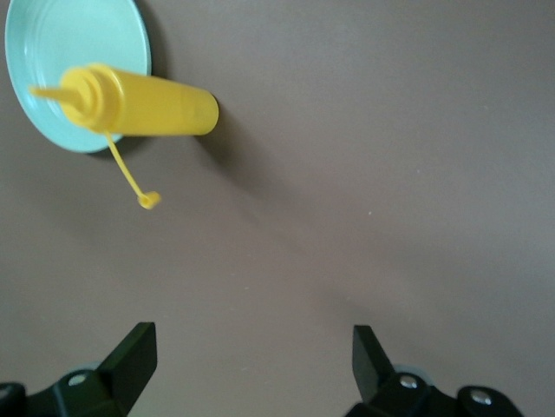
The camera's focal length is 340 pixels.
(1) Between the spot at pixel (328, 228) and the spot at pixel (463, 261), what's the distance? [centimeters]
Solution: The distance separating the spot at pixel (328, 228) and the spot at pixel (463, 261) is roughly 12.8 centimetres.
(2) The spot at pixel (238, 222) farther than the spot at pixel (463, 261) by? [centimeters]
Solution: The spot at pixel (238, 222) sits deeper in the scene than the spot at pixel (463, 261), by 6.4 centimetres.
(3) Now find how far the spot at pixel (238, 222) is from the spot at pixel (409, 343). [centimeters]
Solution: The straight-line distance between the spot at pixel (409, 343) and the spot at pixel (238, 222) is 21.9 centimetres.
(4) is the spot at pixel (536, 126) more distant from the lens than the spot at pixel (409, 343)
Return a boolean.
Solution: false
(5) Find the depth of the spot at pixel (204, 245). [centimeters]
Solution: Looking through the camera, the spot at pixel (204, 245) is about 39.4 centimetres away.
